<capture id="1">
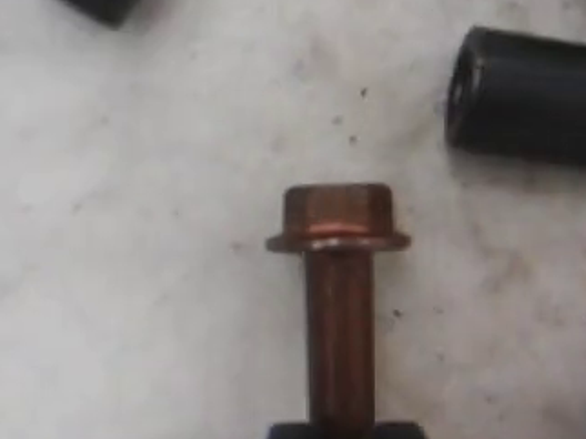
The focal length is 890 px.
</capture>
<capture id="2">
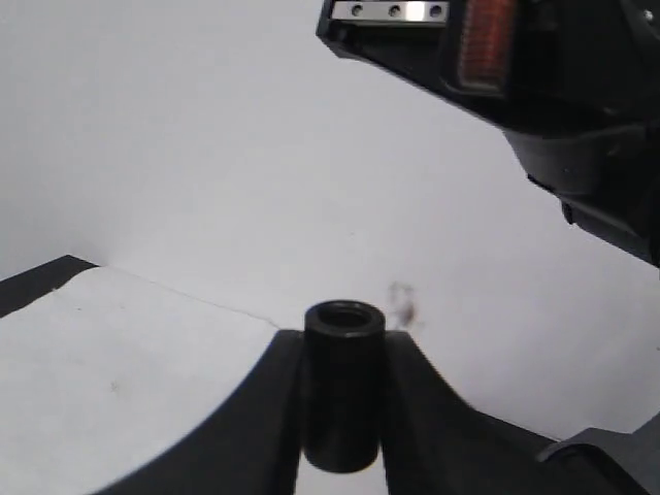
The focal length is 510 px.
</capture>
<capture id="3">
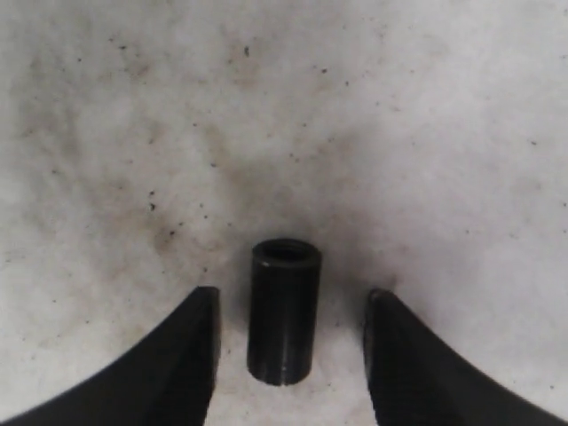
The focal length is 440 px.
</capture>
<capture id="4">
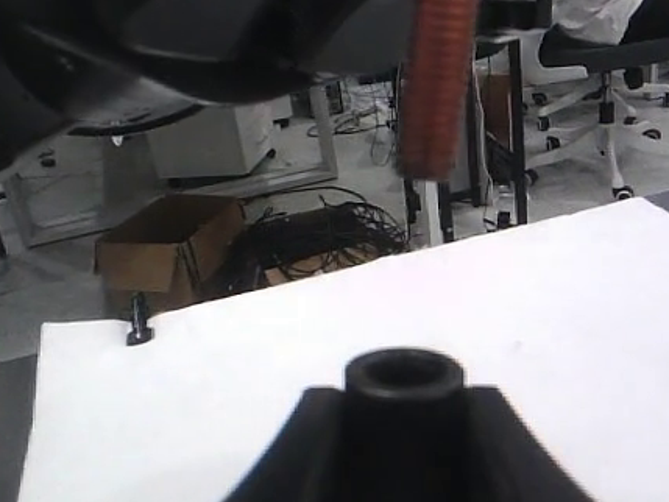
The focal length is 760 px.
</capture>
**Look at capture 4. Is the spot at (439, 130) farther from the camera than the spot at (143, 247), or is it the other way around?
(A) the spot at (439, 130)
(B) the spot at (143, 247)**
B

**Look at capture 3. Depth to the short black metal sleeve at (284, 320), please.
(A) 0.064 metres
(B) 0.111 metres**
B

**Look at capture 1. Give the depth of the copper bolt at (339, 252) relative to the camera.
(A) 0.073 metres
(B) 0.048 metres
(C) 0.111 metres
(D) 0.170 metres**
C

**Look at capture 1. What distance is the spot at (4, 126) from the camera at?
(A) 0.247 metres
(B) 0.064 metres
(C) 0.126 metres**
C

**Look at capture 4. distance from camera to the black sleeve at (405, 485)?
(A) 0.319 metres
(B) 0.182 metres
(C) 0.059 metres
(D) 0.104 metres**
D

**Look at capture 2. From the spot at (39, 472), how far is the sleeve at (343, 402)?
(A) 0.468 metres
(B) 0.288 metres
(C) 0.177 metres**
A

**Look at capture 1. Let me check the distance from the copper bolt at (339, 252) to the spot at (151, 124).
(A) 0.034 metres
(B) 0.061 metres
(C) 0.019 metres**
A

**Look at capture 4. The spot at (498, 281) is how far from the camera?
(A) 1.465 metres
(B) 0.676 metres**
B

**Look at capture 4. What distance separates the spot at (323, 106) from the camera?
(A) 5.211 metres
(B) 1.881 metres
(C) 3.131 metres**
C

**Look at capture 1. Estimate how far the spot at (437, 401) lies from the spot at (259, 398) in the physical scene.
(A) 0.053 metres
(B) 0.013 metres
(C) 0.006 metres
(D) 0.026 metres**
D

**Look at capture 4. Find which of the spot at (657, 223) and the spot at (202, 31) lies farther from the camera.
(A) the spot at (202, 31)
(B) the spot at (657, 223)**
B

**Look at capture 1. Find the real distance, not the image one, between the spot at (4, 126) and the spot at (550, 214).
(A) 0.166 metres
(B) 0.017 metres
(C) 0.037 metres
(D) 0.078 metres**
D

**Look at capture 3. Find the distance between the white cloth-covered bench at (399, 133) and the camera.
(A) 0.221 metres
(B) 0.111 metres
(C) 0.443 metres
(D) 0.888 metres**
B

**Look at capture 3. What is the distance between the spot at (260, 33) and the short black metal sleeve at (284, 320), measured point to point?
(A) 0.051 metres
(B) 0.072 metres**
B

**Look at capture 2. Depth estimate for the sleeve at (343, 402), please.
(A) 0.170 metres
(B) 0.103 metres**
B

